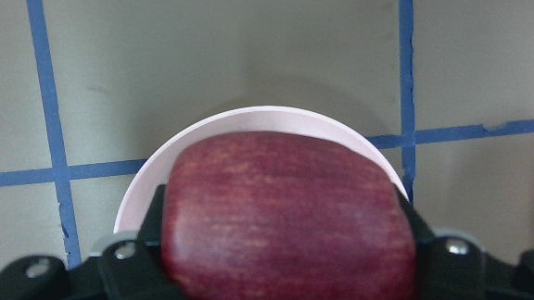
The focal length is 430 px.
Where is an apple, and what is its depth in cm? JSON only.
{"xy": [286, 231], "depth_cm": 11.5}
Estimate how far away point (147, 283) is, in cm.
9.3
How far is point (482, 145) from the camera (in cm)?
30.8
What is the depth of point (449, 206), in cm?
31.4
